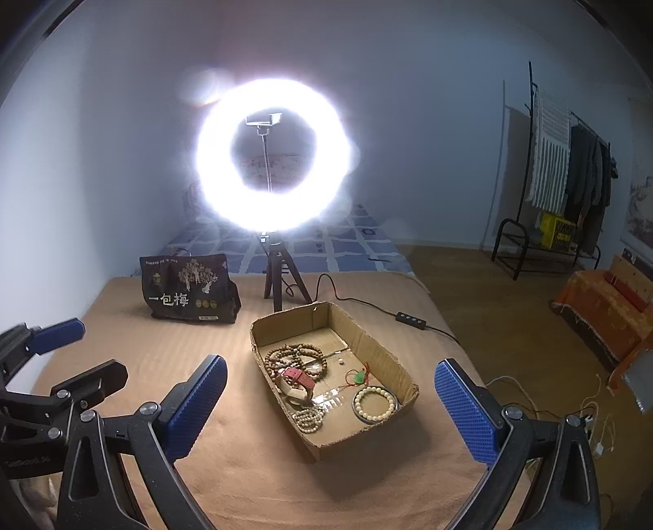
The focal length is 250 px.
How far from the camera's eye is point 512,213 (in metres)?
1.754

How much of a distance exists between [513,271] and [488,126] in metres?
1.167

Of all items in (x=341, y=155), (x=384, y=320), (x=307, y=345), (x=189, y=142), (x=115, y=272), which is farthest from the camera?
(x=189, y=142)

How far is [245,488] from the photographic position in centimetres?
22.3

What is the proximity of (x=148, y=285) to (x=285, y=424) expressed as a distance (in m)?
0.432

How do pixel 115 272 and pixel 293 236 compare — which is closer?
pixel 115 272

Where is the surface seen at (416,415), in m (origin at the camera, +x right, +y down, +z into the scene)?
(0.136, 0.203, 0.331)

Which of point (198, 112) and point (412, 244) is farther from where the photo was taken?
point (412, 244)

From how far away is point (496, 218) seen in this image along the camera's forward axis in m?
1.781

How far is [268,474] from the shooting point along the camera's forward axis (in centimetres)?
24.6

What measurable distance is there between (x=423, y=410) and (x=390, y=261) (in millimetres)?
565

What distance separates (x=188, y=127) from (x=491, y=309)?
1.897 meters

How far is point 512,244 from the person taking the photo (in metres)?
1.891

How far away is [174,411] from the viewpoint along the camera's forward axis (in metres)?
0.065

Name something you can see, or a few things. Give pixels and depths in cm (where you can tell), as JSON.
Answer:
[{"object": "shallow cardboard box", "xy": [367, 347], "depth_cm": 41.0}, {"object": "lit ring light", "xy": [270, 155]}, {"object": "pale bead bracelet", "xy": [374, 403]}, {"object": "dark snack bag", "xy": [187, 291], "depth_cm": 48.4}, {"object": "red watch strap", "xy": [297, 378], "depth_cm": 32.4}, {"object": "red cord", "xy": [359, 378]}]

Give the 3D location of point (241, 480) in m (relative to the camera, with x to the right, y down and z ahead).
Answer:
(-0.111, 0.251, 0.233)

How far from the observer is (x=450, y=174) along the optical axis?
5.292 ft

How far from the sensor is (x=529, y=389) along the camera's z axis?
68.1cm
